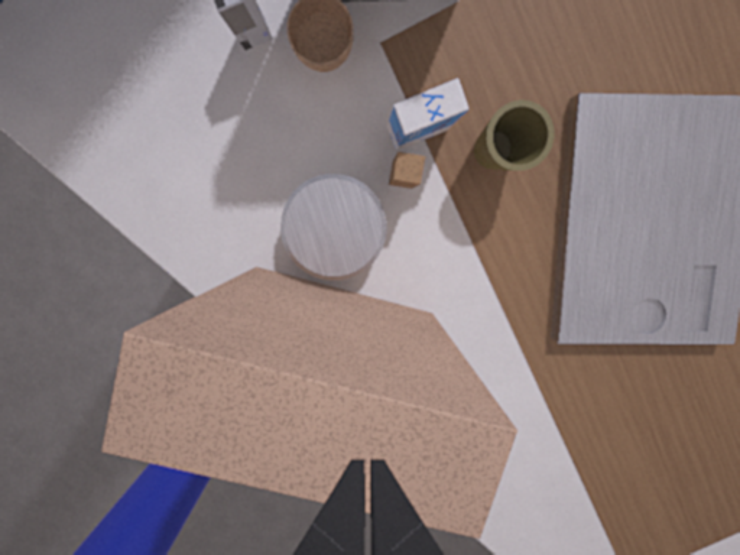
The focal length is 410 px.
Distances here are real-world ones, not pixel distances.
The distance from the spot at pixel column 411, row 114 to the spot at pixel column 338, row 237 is 106 mm.
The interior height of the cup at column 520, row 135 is 56 mm.
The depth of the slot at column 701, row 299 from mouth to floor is 4 mm.
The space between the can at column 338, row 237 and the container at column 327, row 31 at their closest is 82 mm.
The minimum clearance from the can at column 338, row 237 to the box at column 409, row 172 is 15 mm.
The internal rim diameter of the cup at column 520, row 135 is 40 mm.
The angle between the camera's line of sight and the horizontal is 81 degrees.
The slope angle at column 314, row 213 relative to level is 0 degrees.
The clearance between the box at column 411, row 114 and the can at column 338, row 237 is 40 mm.
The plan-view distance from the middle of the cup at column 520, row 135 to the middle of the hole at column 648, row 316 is 200 mm.
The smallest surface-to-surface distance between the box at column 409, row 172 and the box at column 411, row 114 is 9 mm.
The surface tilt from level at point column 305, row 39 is 0 degrees.
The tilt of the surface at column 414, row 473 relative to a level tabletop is 0 degrees.
